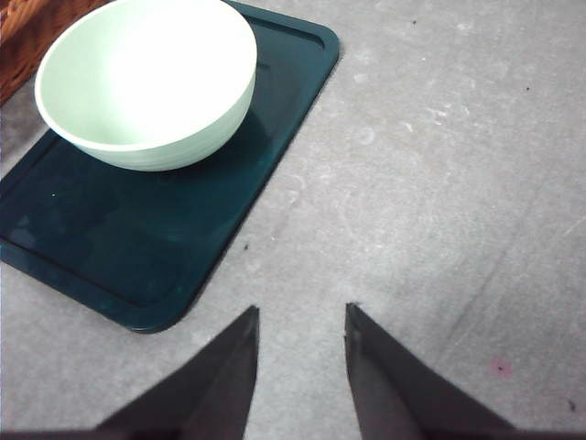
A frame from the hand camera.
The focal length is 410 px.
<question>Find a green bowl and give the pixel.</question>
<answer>(146, 82)</answer>
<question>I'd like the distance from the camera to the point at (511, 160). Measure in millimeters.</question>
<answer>281 millimetres</answer>
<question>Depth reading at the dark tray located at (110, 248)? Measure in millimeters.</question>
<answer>258 millimetres</answer>
